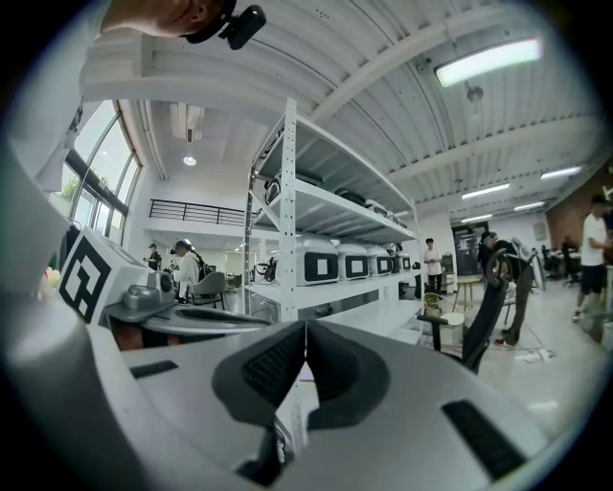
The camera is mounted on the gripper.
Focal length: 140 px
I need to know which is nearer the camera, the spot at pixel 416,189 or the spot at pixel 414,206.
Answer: The spot at pixel 414,206 is closer.
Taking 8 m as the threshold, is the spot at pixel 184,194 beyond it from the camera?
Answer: no
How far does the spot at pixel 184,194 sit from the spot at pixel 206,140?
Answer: 2.39 m or so.
